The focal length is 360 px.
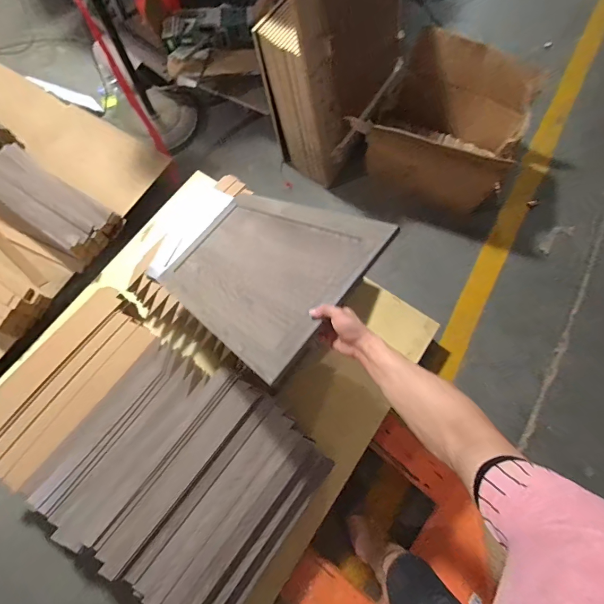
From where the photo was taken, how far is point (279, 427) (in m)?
1.052

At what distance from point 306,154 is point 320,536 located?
1.451 metres

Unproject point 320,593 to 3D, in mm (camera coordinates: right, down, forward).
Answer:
(58, 924, 1127)

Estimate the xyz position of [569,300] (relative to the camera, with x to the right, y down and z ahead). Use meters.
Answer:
(1.156, -0.008, 1.534)

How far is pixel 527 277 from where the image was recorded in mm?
1591

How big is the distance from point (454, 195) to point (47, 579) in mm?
2233

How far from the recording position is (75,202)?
1373mm

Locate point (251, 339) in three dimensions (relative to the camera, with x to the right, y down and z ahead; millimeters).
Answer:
(-104, 78, 729)

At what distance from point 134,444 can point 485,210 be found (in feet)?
5.333

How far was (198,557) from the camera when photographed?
0.945m

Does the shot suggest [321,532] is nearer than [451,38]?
Yes

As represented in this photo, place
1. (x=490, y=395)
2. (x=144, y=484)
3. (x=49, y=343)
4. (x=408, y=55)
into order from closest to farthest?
(x=144, y=484), (x=49, y=343), (x=490, y=395), (x=408, y=55)

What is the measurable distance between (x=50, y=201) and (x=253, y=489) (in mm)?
1281

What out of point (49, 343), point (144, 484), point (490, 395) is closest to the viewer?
point (144, 484)

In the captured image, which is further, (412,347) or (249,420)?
(412,347)

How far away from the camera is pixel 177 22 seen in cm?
156.2

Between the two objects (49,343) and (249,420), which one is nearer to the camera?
(249,420)

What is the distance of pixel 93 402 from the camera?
1115 millimetres

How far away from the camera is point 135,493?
1007mm

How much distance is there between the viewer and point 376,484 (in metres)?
1.221

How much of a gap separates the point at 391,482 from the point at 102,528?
88.4cm

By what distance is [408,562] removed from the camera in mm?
767

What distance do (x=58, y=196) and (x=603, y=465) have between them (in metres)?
2.340
